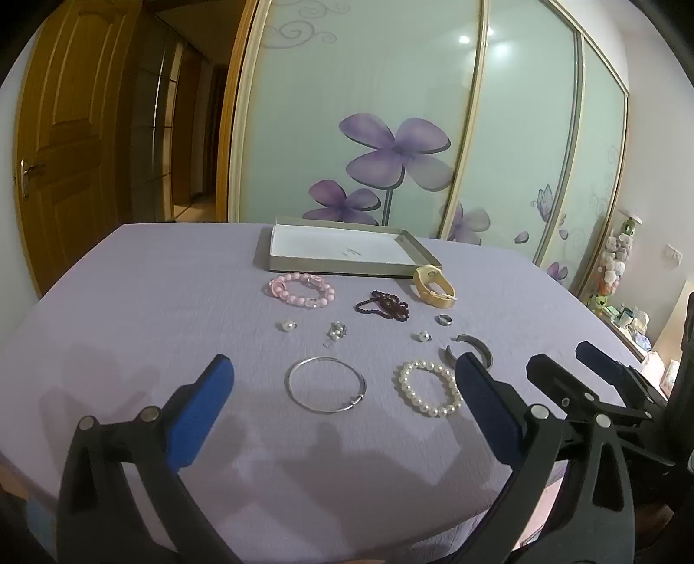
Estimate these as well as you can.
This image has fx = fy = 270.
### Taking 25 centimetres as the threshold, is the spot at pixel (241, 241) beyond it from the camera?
Yes.

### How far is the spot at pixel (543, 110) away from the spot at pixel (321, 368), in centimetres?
151.3 centimetres.

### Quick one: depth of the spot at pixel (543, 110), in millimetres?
842 millimetres.

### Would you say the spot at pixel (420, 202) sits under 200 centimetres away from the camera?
Yes.

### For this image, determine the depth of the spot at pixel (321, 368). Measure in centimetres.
25.5 centimetres.

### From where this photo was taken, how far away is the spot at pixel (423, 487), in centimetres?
15.5 centimetres.

